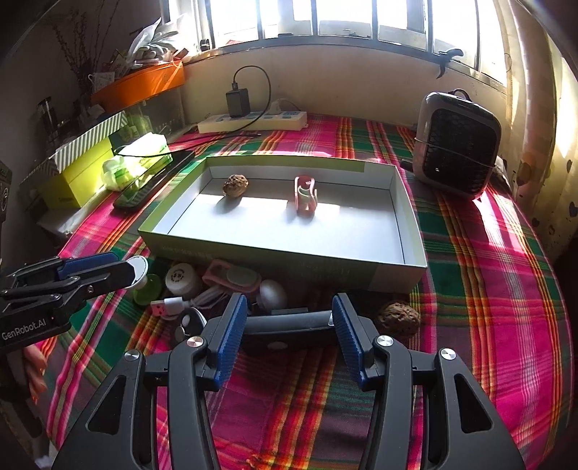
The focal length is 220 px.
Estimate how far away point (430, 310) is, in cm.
14.1
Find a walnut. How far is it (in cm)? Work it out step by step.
Location: (235, 185)
Opposite edges: (229, 196), (242, 175)
Size in pixels = sqrt((242 - 229)^2 + (196 - 175)^2) = 25 px
Physical size: about 2.8 cm
Distance from the camera = focal length * physical size / size in pixels = 220 * 2.8 / 25 = 24.6 cm
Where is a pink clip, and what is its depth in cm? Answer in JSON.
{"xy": [306, 193], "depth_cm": 22.9}
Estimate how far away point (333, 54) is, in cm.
36.9
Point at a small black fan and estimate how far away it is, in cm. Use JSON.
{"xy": [458, 137], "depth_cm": 18.5}
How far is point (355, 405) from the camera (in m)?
0.10
